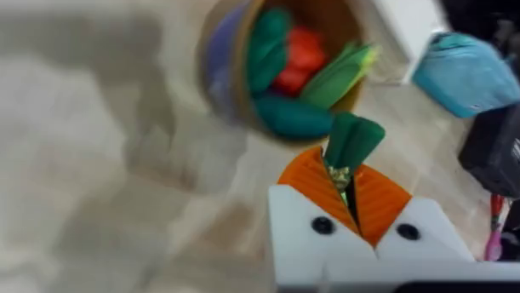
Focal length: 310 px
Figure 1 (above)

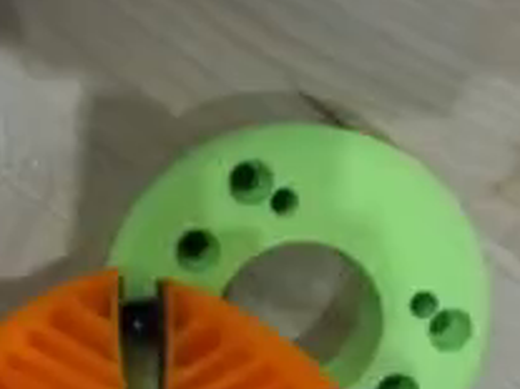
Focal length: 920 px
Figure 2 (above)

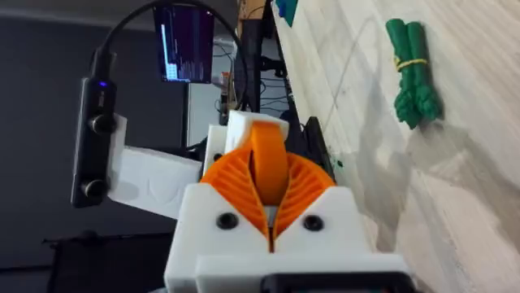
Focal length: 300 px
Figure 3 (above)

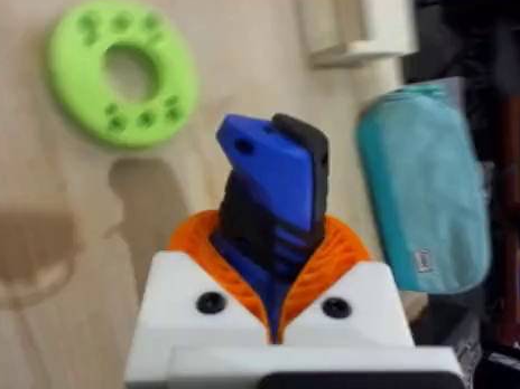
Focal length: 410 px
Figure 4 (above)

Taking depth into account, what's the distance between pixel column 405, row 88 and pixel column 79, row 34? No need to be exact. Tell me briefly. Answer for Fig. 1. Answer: It's about 46 cm.
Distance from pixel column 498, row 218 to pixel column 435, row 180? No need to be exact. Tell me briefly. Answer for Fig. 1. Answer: About 35 cm apart.
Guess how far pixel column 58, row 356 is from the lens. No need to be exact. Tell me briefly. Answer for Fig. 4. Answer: Pixel column 58, row 356 sits about 23 cm away.
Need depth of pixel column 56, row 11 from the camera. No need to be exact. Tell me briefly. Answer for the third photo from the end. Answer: Looks like 21 cm.
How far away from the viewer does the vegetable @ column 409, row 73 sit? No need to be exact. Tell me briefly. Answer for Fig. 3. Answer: Somewhere near 26 cm.
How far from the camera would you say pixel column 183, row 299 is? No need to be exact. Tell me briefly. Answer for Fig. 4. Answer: The camera is 15 cm from pixel column 183, row 299.
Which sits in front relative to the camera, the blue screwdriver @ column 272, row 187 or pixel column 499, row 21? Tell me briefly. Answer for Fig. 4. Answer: The blue screwdriver @ column 272, row 187, I think.
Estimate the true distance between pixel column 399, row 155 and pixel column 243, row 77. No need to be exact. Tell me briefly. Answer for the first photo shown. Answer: Approximately 40 cm.
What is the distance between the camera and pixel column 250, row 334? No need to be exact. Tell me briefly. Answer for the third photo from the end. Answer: About 18 cm from the camera.
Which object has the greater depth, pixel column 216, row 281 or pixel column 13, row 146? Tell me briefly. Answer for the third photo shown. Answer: Probably pixel column 13, row 146.
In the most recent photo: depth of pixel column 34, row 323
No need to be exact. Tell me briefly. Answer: Approximately 22 cm.
